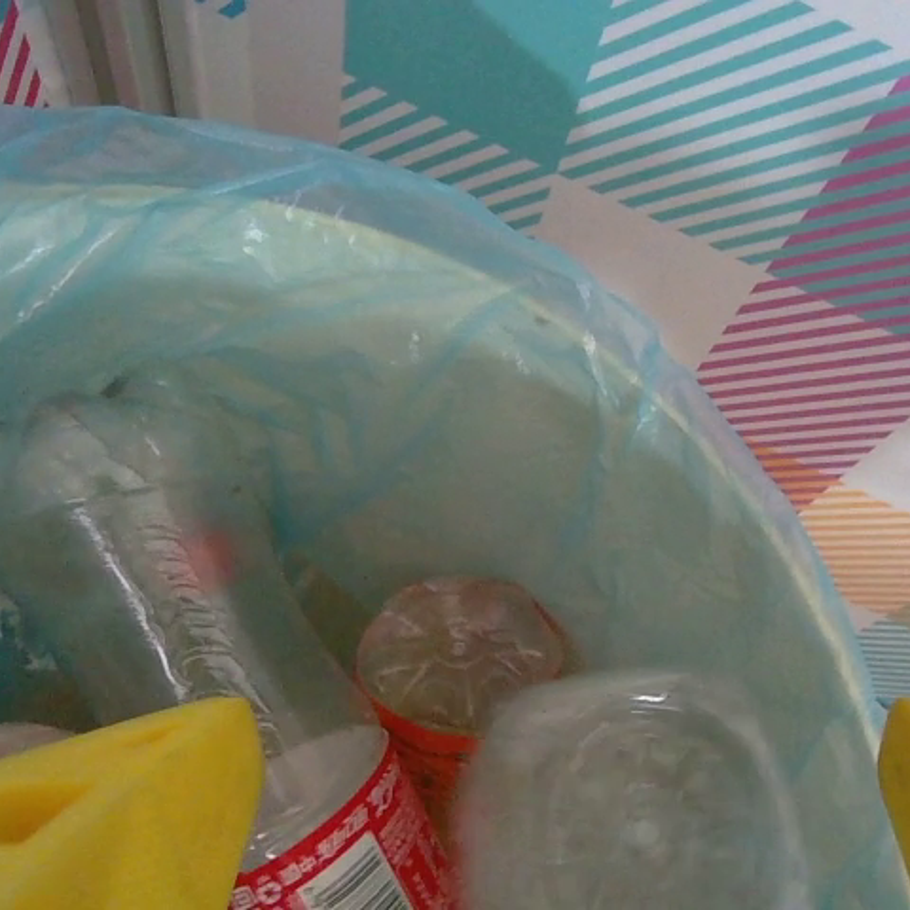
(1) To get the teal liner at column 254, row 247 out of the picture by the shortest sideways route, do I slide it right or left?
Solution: Left.
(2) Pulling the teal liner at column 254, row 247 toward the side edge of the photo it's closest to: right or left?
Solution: Left.
